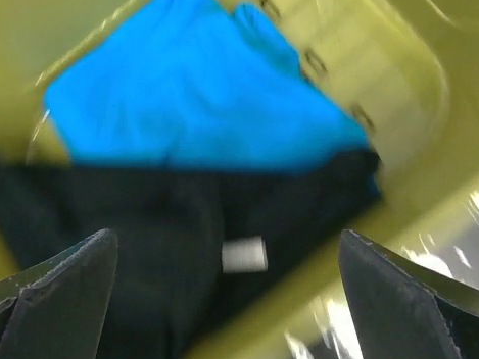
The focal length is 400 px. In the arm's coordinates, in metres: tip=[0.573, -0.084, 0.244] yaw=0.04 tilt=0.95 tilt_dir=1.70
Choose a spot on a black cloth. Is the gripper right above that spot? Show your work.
Black cloth: at (173, 219)
Where the gripper would land: (256, 229)
Error right in the image ≈ -0.062 m
Error up in the image ≈ 0.007 m
Image right, in the arm's axes = (cos(yaw), sin(yaw)) = (cos(0.04), sin(0.04)) = (0.999, 0.040)
Image up, in the arm's axes = (-sin(yaw), cos(yaw)) = (-0.040, 0.999)
Move = error right · image right + error up · image up = -0.062 · (0.999, 0.040) + 0.007 · (-0.040, 0.999) = (-0.062, 0.005) m
New position = tip + move = (0.573, -0.084) + (-0.062, 0.005) = (0.511, -0.079) m
Length of the move = √((-0.062)² + 0.005²) = 0.062 m
Lined up (within 0.02 m)? 0.062 ≥ 0.02, so no
